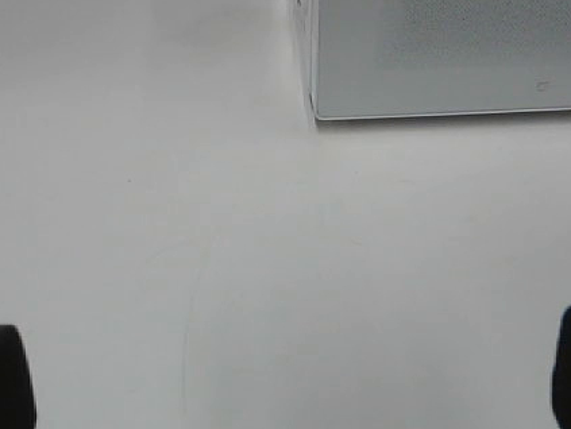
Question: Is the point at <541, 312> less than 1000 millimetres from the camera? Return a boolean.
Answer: true

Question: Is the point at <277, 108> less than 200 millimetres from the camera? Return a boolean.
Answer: false

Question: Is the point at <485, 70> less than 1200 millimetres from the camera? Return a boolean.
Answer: true

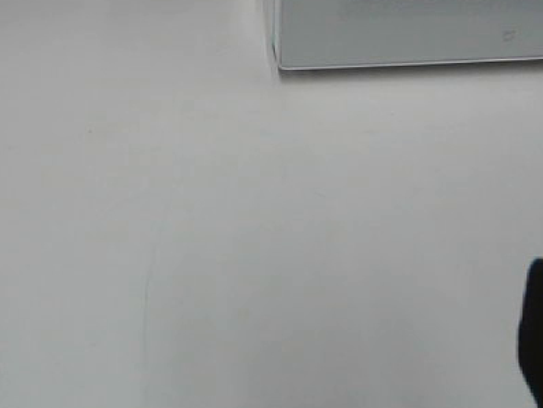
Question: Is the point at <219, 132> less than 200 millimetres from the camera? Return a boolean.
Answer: false

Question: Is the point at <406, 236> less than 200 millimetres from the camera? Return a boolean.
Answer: false

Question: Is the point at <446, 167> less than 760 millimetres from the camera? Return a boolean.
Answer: true

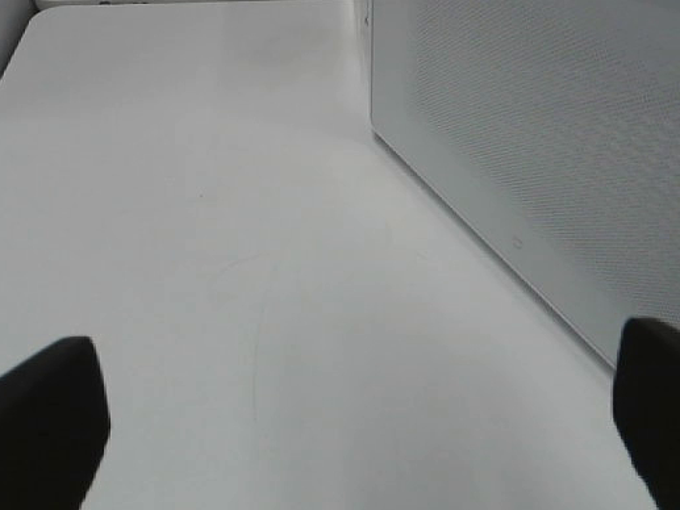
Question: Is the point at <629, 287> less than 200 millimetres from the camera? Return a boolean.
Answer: false

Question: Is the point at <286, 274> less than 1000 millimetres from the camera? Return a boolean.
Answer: true

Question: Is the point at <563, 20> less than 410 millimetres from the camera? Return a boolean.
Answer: true

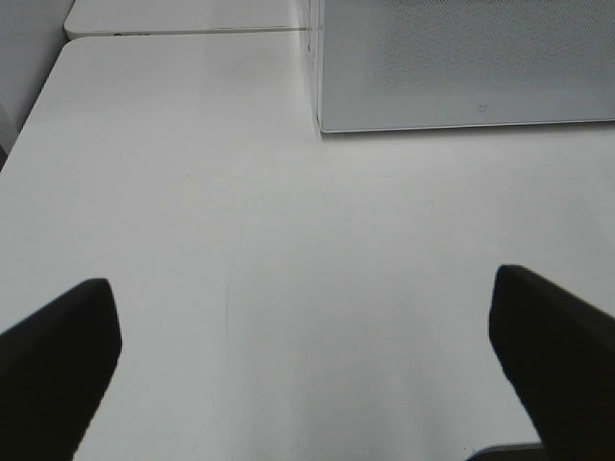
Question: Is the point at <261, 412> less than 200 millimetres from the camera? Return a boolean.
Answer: false

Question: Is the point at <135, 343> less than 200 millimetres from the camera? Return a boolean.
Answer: false

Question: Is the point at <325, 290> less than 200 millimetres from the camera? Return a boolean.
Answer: false

